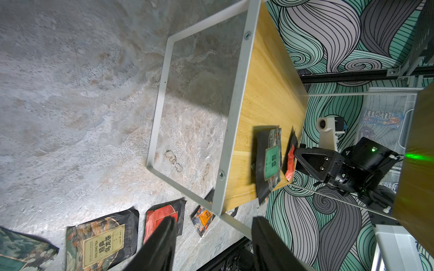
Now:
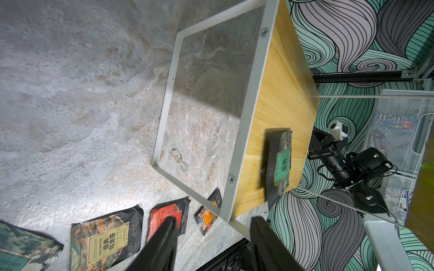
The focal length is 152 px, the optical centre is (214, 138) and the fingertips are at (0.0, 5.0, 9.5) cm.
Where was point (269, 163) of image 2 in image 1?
[258, 159]
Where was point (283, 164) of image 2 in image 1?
[272, 160]
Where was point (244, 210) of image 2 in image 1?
[235, 204]
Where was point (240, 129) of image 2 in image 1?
[228, 126]
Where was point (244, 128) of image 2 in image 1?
[232, 126]
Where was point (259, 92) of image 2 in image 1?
[245, 91]
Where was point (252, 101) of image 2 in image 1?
[238, 100]
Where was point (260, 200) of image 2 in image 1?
[251, 196]
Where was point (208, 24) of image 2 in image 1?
[198, 29]
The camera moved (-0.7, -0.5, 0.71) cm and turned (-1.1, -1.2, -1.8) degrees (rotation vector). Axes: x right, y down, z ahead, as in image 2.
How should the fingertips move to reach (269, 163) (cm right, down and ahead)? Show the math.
Same point in image 1: (258, 159)
Lens distortion: small
Corrected for the turn = (258, 159) rotated by (1.1, 1.2, 1.8) degrees = (261, 158)
Shift in x = 261 − 269 = -8 px, too small to triangulate
Depth ≈ 16.1 cm
Right of the camera = (x − centre x) × depth / focal length = (269 − 214) × 16.1 / 152 = 5.8 cm
Down from the camera = (y − centre y) × depth / focal length = (163 − 138) × 16.1 / 152 = 2.6 cm
Offset = (right, down, depth) − fingertips = (5.8, 2.6, 16.1) − (0.0, 5.0, 9.5) = (5.8, -2.4, 6.6) cm
Between the fingers? no
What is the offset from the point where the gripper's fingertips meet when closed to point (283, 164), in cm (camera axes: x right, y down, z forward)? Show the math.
Same point in image 1: (272, 160)
Lens distortion: small
Corrected for the turn = (272, 160) rotated by (1.1, 1.2, 1.8) degrees = (275, 159)
Shift in x = 275 − 283 = -8 px, too small to triangulate
Depth ≈ 18.9 cm
Right of the camera = (x − centre x) × depth / focal length = (283 − 214) × 18.9 / 152 = 8.6 cm
Down from the camera = (y − centre y) × depth / focal length = (164 − 138) × 18.9 / 152 = 3.2 cm
Offset = (right, down, depth) − fingertips = (8.6, 3.2, 18.9) − (0.0, 5.0, 9.5) = (8.6, -1.8, 9.4) cm
Between the fingers? no
